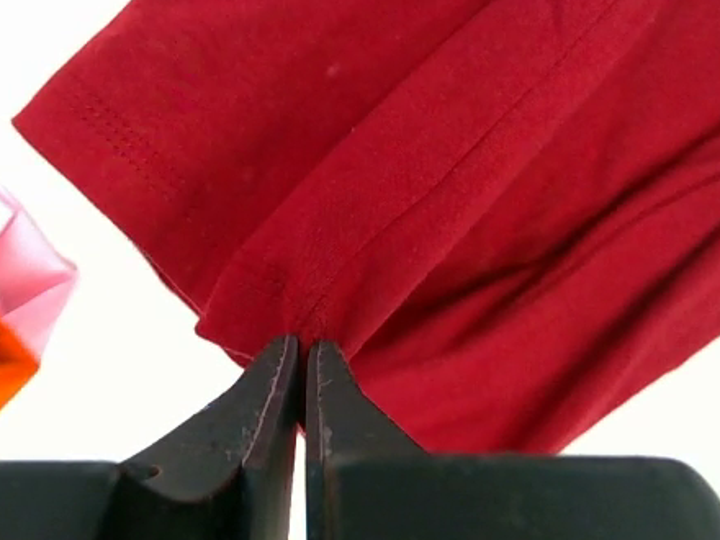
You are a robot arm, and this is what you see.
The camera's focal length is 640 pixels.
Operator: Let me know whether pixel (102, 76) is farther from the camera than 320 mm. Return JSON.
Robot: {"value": false}
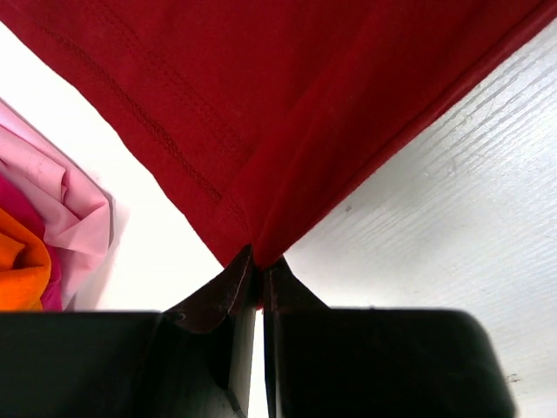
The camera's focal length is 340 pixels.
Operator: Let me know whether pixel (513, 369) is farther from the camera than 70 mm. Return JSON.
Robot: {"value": true}
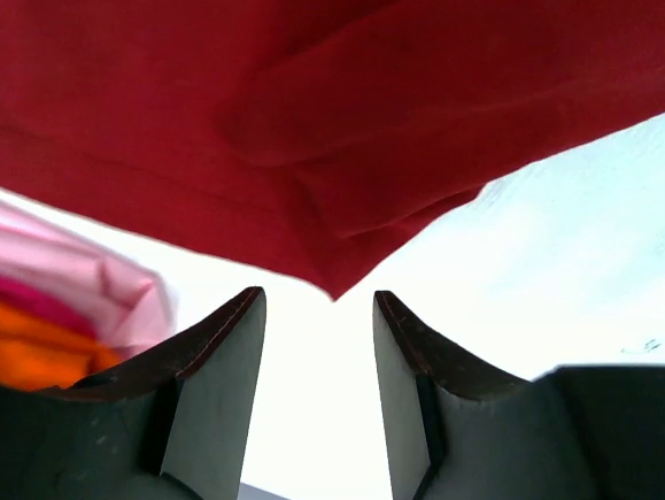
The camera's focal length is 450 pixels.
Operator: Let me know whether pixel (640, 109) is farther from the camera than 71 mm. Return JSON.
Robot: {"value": true}
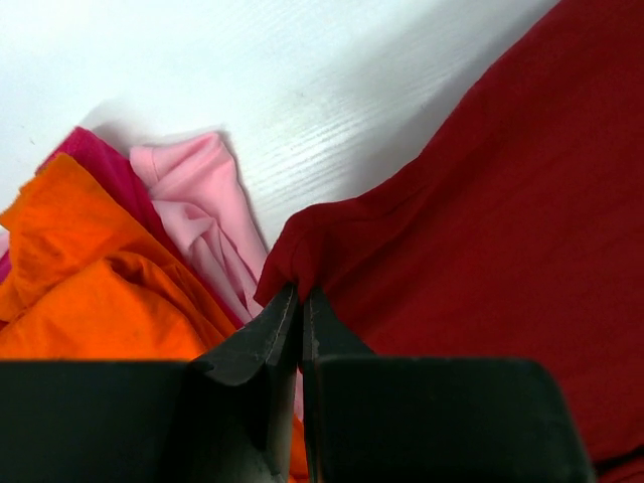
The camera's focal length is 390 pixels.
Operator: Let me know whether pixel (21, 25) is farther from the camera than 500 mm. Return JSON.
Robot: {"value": false}
